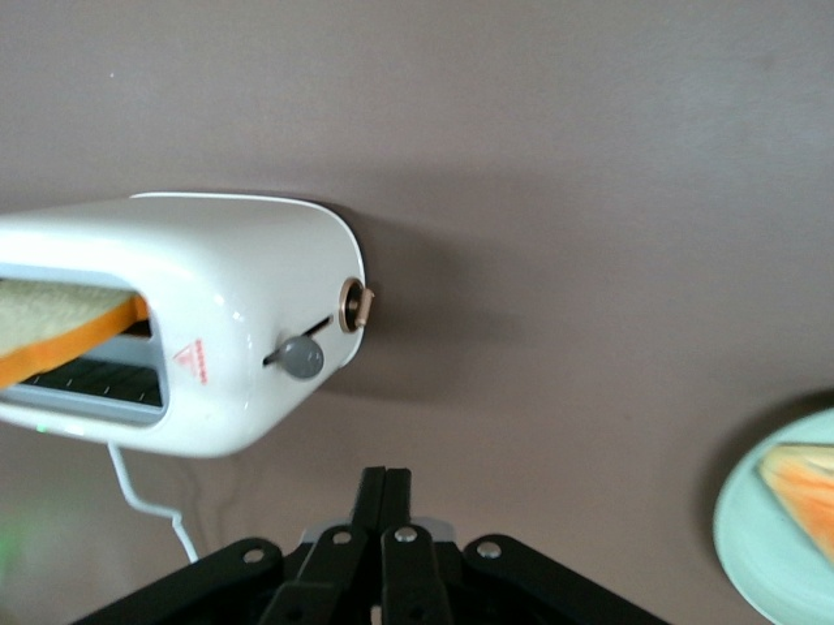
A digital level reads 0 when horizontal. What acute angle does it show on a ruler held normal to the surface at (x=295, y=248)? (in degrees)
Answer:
2
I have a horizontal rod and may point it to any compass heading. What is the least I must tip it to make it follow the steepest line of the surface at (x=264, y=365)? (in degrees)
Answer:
67
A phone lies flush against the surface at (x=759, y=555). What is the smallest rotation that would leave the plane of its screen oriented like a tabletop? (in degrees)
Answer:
13
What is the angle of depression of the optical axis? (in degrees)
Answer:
67
